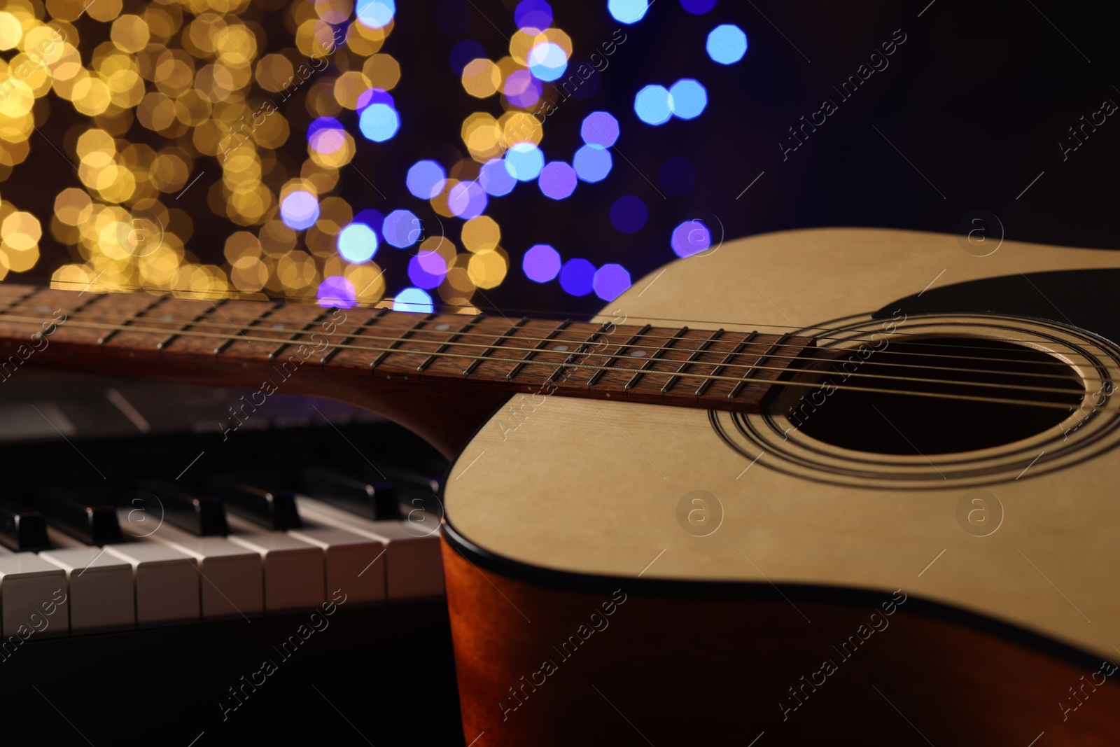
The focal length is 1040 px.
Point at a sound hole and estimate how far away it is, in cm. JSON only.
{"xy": [933, 414], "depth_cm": 42.5}
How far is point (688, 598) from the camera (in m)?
0.301
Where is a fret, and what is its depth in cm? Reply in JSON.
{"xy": [190, 324], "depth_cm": 48.4}
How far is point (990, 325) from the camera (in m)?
0.411
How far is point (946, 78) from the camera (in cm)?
65.0
